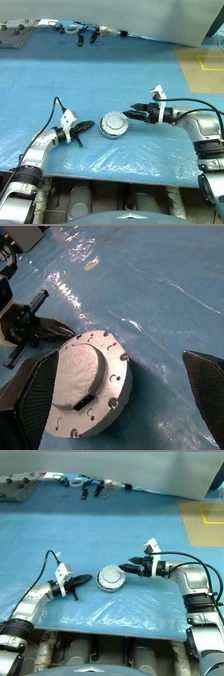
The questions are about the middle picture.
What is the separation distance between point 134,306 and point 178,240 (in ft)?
0.401

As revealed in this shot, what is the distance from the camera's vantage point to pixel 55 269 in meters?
0.445

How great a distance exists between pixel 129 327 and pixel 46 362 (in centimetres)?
14.3

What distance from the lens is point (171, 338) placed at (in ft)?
0.587

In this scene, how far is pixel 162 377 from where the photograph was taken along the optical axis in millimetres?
161

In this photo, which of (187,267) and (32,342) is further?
(32,342)

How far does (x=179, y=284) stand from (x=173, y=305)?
0.097ft

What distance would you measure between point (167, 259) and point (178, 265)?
0.077 ft

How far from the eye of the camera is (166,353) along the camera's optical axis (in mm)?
172

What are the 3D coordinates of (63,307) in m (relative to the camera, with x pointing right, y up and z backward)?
(-0.085, 0.052, -0.316)

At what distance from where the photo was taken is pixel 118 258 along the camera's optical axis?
1.050 ft

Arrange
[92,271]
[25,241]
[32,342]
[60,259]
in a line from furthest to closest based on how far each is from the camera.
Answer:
[25,241]
[60,259]
[92,271]
[32,342]

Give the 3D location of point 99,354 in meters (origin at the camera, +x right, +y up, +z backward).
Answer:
(-0.011, -0.014, -0.155)

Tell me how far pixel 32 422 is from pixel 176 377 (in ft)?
0.403

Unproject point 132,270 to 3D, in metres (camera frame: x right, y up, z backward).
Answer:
(0.030, 0.101, -0.277)

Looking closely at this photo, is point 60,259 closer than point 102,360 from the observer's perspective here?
No

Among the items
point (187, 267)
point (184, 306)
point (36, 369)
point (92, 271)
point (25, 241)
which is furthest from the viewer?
point (25, 241)

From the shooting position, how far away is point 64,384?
0.152m

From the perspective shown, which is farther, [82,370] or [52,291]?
[52,291]

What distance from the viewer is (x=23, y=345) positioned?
245 mm

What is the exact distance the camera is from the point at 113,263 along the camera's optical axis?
31.9 centimetres

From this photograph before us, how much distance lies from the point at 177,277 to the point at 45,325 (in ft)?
0.576

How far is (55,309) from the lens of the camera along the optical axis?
32.8cm
